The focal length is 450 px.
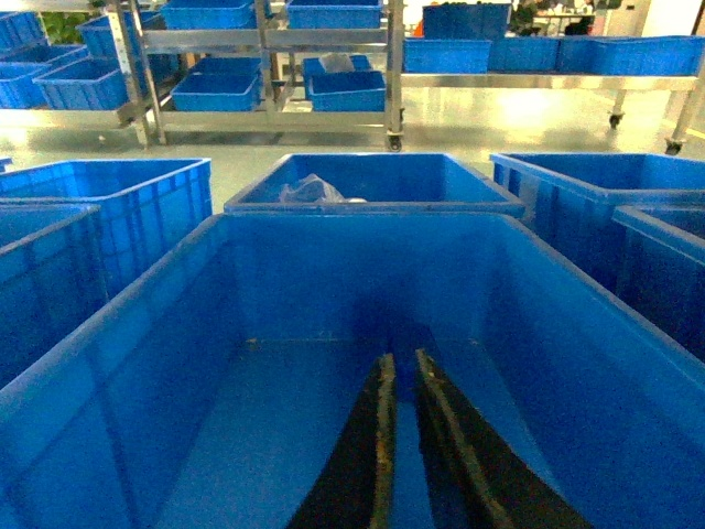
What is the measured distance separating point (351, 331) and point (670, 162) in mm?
753

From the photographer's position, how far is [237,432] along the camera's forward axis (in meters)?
0.396

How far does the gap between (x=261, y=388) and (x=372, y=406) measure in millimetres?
400

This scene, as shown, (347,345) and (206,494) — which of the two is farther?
(347,345)

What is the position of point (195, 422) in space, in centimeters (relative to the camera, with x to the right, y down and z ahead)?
(-14.5, 12.8, 38.5)

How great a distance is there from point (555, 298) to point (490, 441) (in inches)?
11.62

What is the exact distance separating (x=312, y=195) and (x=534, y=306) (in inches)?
17.65

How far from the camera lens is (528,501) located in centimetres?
6.4

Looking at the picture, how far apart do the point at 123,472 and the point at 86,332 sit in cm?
9.2

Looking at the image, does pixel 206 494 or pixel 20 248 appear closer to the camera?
pixel 206 494

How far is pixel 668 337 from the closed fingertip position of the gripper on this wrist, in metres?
0.206

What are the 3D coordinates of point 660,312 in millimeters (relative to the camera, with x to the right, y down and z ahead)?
(290, 36, 432)

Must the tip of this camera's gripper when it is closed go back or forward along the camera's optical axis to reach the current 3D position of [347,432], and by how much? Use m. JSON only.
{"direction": "back", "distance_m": 0.024}

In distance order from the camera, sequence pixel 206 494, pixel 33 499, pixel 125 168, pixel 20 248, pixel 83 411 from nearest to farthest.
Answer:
pixel 33 499, pixel 83 411, pixel 206 494, pixel 20 248, pixel 125 168

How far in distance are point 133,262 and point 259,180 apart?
0.215 metres

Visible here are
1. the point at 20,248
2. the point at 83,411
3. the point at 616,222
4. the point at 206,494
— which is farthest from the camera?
the point at 616,222

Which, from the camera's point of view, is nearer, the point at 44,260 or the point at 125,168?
the point at 44,260

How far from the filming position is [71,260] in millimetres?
472

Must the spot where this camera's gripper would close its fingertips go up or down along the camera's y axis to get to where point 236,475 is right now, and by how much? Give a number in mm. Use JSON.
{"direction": "down", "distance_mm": 137}

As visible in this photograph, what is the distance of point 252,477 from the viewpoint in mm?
352

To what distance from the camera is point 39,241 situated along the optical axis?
42.3 centimetres

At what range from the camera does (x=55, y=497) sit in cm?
20.8

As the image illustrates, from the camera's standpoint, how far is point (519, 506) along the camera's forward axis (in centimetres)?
6.3

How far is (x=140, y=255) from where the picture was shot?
65.3 cm

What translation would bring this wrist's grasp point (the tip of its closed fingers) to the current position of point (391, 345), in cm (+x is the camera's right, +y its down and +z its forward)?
(2.4, 5.8, 41.3)

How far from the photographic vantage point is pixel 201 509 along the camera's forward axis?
1.059 ft

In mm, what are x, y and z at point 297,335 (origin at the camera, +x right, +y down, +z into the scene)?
(-77, 72, 534)
